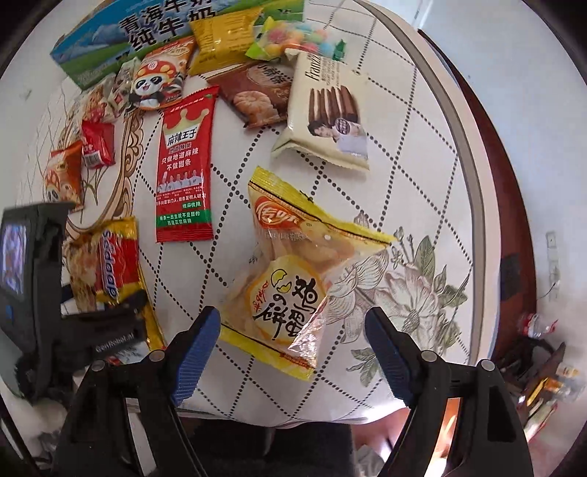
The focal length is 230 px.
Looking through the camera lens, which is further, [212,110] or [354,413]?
[354,413]

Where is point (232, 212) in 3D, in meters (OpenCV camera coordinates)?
(-0.046, -0.029, 0.167)

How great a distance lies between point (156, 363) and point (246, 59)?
9.33 inches

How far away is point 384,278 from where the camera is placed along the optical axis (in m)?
0.182

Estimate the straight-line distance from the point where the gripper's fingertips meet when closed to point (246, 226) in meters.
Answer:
0.075

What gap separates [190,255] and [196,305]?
0.139ft

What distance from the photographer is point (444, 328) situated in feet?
0.617

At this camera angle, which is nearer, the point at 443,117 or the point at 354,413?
the point at 443,117

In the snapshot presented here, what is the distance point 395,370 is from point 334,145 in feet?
0.500

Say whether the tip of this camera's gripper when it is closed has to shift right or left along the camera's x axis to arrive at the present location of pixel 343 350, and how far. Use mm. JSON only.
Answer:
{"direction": "right", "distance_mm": 45}

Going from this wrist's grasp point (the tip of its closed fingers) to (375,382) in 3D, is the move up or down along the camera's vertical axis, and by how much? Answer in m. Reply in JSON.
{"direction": "down", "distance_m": 0.099}

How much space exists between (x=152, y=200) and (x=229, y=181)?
0.254 feet

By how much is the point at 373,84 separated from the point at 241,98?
0.121m

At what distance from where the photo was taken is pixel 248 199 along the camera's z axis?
0.164 metres

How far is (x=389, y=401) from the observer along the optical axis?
0.196 metres

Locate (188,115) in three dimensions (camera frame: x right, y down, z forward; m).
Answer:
(-0.090, -0.117, 0.155)

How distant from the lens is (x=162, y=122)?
6.28 inches

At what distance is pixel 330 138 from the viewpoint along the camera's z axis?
0.156 meters

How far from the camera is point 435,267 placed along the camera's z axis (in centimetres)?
18.3

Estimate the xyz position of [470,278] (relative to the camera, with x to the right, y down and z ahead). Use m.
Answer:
(0.189, 0.031, 0.185)

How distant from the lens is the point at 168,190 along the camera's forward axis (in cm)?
16.4

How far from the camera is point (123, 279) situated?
0.171 metres

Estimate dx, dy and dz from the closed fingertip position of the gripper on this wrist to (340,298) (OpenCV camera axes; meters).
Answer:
(0.039, 0.004, 0.052)

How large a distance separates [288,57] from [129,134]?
0.576 feet
